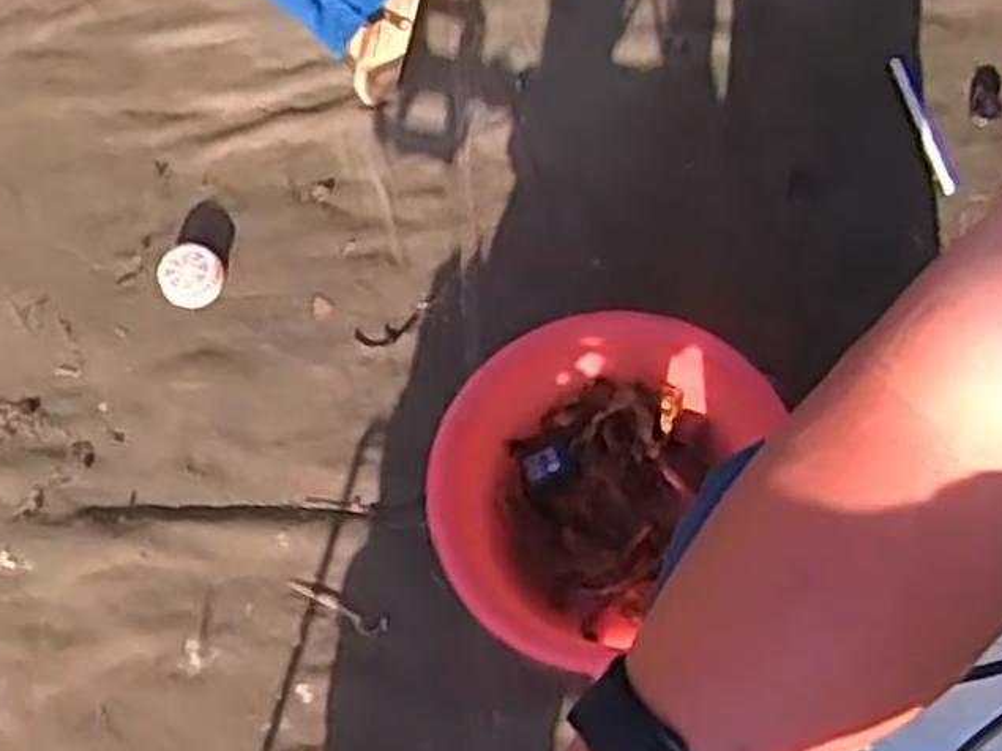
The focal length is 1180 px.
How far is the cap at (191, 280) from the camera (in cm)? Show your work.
Edges: (155, 276), (226, 276)
True size ≈ 6.0 cm
Size in the image = 226 - 155 = 71 px
Depth = focal length * true size / size in the image = 1180 * 6.0 / 71 = 99.7 cm
